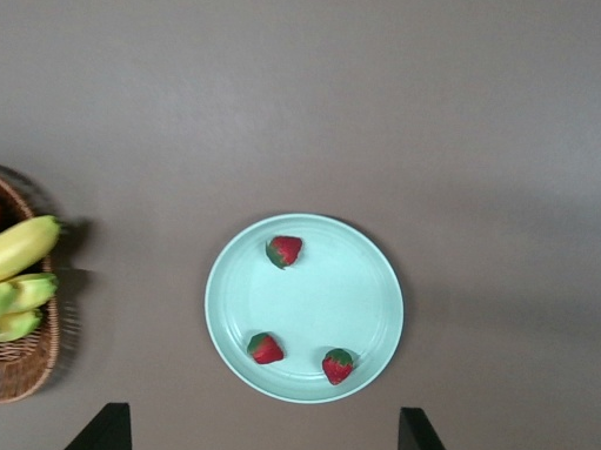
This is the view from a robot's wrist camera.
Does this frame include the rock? no
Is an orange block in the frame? no
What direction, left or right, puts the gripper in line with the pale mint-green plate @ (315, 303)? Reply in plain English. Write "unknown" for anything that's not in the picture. Right, judging by the image.
